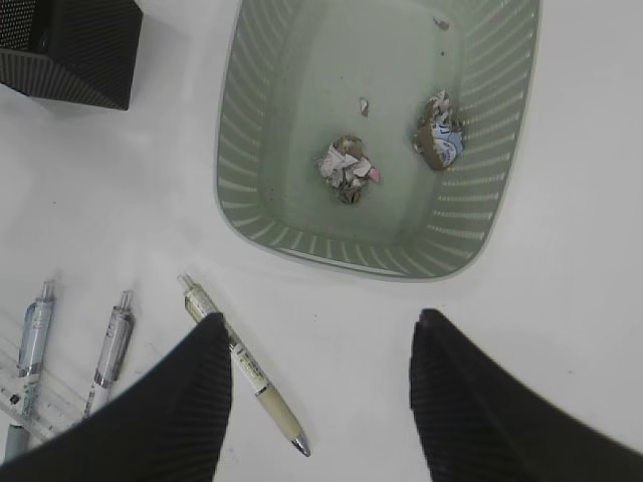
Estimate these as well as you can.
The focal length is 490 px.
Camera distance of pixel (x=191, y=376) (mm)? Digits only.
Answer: 88
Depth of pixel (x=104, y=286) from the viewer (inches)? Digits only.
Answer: 13.3
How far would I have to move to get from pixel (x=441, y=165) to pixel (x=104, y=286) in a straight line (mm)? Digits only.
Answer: 243
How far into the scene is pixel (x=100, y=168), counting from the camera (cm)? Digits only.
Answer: 34.1
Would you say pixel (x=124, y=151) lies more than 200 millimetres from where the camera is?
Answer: Yep.
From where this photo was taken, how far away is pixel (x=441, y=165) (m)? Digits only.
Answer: 0.334
